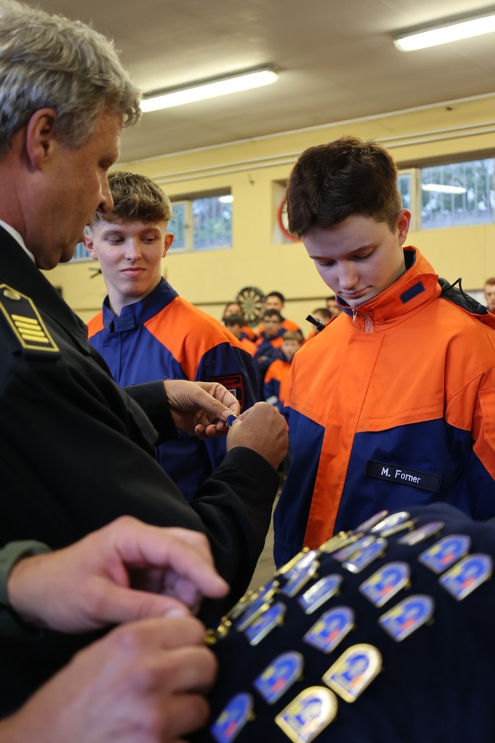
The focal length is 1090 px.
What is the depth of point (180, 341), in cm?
276.9
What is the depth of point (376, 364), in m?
2.294
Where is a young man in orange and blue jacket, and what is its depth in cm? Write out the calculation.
Position in the image: (159, 320)
Edges: (110, 173), (210, 474)
Apparent span = sqrt((210 - 110)^2 + (474 - 173)^2) = 317 px
Real span: about 82.2 cm
Distance from the camera = focal length * real span / apparent span = 1090 * 82.2 / 317 = 282.6 cm
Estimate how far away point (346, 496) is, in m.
2.235
